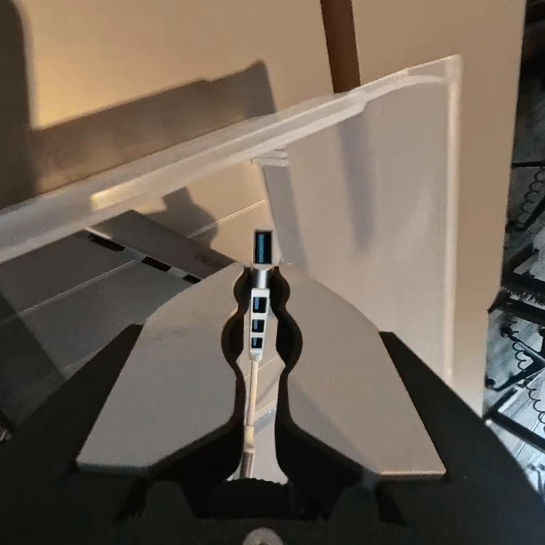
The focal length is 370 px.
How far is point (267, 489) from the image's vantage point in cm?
18.3

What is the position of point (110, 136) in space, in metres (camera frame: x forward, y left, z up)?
(0.156, 0.067, 0.056)

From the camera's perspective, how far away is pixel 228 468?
7.3cm

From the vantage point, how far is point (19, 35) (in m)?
0.132

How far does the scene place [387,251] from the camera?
278 millimetres

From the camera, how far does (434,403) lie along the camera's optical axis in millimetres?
77

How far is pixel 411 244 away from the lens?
0.291m

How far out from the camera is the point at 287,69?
191 millimetres

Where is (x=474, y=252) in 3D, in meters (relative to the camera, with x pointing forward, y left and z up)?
(0.345, -0.183, 0.016)

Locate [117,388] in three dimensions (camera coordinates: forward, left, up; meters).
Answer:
(0.075, 0.032, -0.025)

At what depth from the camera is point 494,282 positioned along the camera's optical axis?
385 millimetres

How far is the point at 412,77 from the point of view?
110mm
